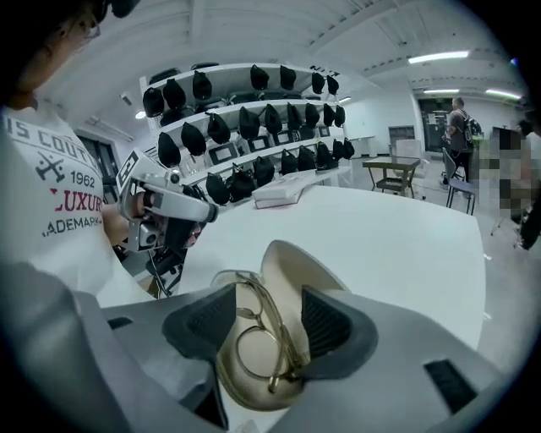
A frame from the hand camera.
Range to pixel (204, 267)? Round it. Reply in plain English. From the viewpoint of this photo, pixel (204, 267) is 27 cm away.
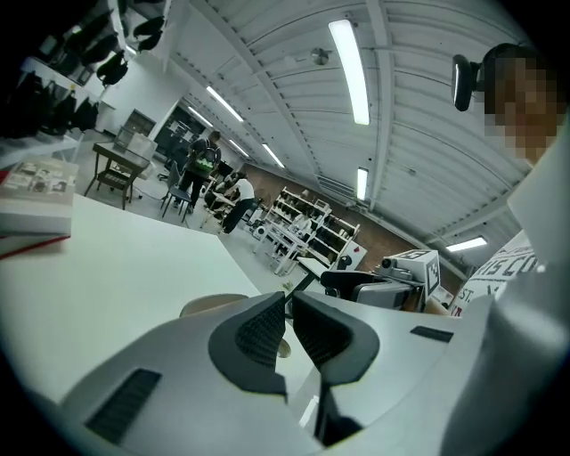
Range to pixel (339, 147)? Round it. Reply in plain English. From the viewpoint of this photo, pixel (339, 147) is 253 cm away.
